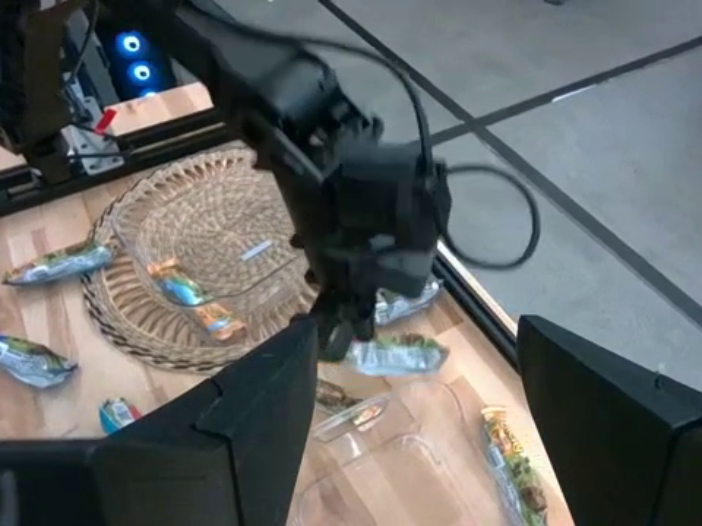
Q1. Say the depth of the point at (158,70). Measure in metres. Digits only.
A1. 1.942

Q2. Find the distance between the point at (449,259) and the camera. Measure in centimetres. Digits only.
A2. 61.5

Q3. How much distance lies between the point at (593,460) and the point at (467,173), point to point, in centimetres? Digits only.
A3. 202.2

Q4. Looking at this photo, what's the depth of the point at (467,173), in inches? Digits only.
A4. 78.8

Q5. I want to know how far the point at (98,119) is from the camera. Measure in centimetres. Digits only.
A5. 73.7

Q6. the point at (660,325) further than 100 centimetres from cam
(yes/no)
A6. Yes.

